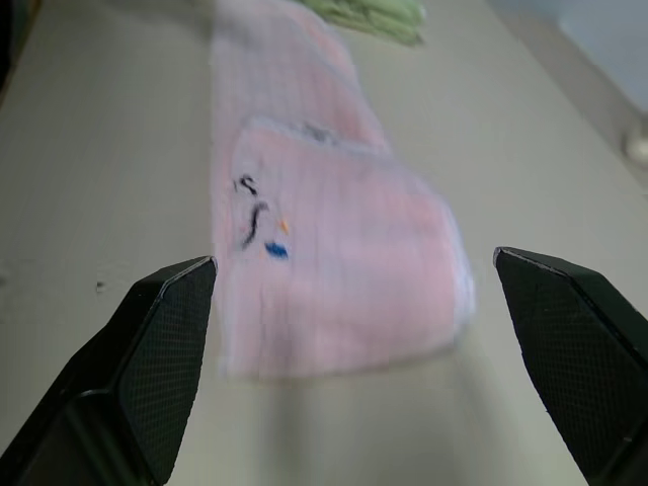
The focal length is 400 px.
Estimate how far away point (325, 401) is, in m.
0.176
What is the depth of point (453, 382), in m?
0.206
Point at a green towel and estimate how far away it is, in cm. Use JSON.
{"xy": [392, 19], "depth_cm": 43.0}
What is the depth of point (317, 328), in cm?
19.2
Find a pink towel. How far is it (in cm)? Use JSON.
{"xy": [345, 272], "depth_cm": 20.6}
